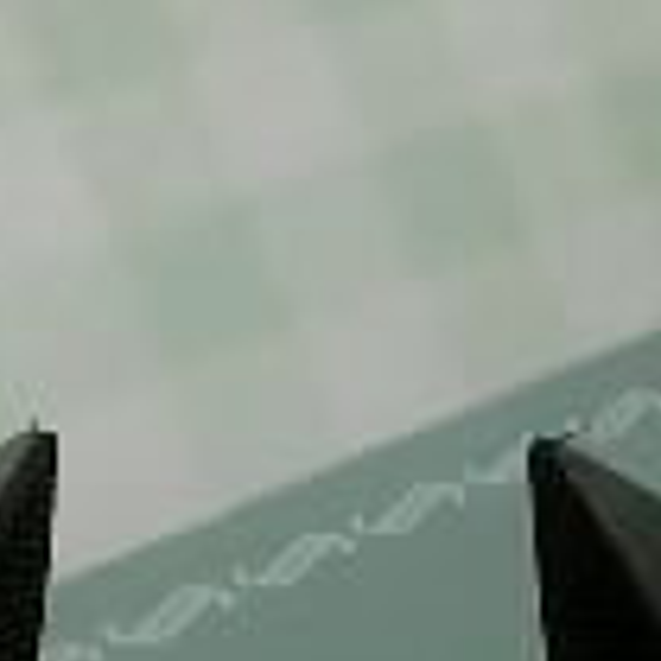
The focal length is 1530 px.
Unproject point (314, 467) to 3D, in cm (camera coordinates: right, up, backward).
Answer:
(-0.4, -3.5, -38.9)

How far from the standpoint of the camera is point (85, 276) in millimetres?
378

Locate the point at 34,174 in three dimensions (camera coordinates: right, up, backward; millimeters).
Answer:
(-74, 39, -379)

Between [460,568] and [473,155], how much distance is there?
11.4 centimetres

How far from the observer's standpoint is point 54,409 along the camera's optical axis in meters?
0.368

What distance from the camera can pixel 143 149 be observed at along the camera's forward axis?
0.391m

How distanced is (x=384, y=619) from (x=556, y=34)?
178 millimetres

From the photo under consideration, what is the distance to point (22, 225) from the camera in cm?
37.5

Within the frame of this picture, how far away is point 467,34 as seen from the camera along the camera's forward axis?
1.425 feet

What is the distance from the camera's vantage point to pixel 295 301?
0.397m

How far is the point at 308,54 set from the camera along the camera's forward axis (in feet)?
1.359

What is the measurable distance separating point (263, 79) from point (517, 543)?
0.460 ft

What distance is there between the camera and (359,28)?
16.62 inches

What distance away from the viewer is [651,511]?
103mm

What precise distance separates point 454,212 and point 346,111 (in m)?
0.041

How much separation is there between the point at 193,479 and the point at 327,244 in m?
0.073

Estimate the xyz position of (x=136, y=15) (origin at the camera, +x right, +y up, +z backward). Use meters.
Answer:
(-0.051, 0.083, -0.399)

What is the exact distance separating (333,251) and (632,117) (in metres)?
0.107
